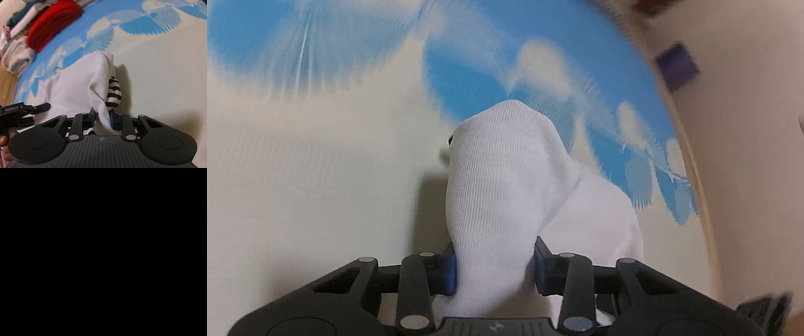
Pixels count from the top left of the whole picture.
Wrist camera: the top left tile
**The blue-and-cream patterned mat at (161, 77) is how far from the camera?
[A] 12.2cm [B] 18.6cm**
B

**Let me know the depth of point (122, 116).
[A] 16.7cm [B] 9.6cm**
B

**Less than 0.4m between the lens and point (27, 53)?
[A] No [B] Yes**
A

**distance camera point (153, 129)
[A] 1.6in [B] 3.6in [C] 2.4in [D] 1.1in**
C

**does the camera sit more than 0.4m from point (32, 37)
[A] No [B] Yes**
B

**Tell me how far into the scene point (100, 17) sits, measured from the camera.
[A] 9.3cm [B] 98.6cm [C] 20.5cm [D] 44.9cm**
D

